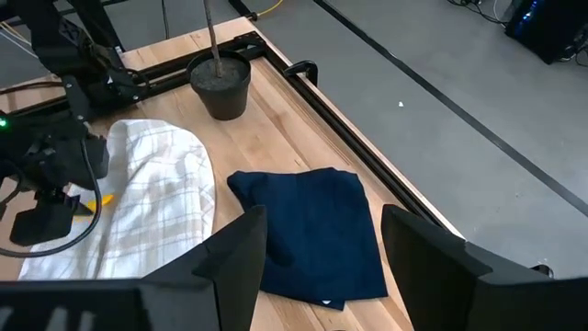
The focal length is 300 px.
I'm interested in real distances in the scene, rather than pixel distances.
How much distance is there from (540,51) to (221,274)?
3.017 meters

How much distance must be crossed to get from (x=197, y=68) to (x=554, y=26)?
8.818 ft

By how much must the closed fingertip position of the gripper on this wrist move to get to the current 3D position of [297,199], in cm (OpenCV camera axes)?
(-1.3, 3.8, 40.2)

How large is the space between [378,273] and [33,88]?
0.794 m

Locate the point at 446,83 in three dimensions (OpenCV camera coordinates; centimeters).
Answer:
(102.7, -57.6, 207.2)

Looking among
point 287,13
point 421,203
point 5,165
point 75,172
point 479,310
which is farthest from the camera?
point 287,13

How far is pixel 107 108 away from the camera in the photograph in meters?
0.604

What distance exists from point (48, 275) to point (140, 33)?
2.180 metres

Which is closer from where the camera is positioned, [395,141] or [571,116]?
[395,141]

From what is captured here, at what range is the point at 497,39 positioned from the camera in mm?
2415

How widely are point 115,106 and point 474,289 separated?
2.311 feet

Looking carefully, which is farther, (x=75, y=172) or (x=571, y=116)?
(x=571, y=116)

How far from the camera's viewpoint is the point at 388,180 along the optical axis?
539 mm

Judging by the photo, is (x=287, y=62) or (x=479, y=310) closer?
(x=479, y=310)

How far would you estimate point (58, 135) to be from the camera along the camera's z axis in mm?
397

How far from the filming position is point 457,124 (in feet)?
6.076

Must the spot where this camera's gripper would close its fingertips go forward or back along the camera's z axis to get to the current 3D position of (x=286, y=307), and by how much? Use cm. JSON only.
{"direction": "forward", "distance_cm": 31.4}

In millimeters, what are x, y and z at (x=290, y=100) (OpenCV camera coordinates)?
(-18, -144, 663)

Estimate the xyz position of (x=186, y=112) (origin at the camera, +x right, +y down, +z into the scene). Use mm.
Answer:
(-239, -112, 629)

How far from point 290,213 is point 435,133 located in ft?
5.199

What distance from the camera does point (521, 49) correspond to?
2.342 m

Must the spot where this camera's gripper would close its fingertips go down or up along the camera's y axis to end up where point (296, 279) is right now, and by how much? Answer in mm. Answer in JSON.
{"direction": "down", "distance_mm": 140}

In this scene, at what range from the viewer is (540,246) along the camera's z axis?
55.49 inches

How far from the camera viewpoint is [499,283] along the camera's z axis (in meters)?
0.053

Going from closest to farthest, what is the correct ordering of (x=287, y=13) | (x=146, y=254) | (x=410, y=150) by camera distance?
(x=146, y=254) → (x=410, y=150) → (x=287, y=13)

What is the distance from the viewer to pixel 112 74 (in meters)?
0.580

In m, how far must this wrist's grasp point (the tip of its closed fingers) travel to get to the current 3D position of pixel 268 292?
0.365
